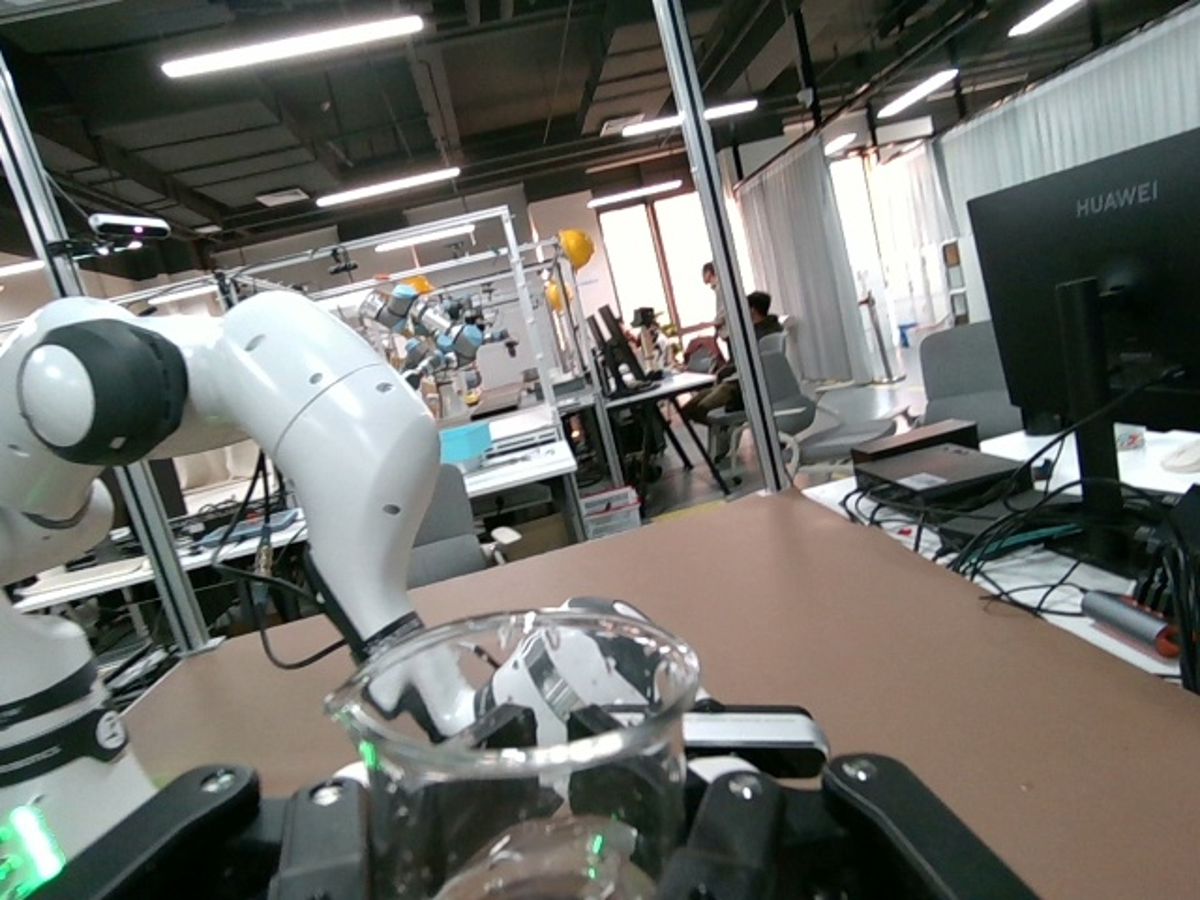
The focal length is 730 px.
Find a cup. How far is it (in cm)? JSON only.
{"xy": [585, 807], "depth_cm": 9.8}
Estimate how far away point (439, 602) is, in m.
1.274
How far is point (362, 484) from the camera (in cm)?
50.2
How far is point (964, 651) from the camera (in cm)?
72.3
